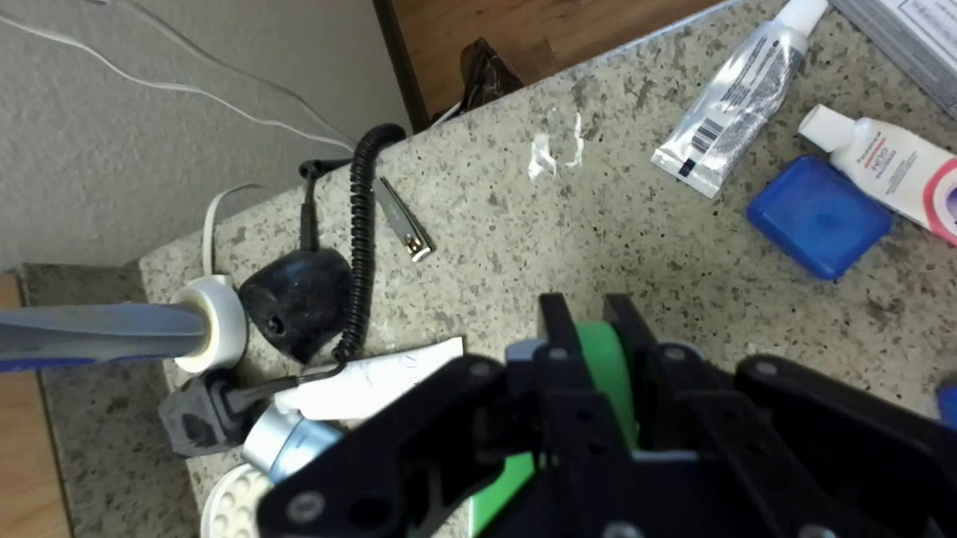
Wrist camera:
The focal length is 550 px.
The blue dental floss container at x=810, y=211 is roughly 51 mm across.
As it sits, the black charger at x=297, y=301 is 41 mm tall.
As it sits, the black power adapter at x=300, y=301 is 40 mm tall.
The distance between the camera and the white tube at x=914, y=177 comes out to 253 mm.
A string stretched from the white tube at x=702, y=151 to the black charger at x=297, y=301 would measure 231 mm.
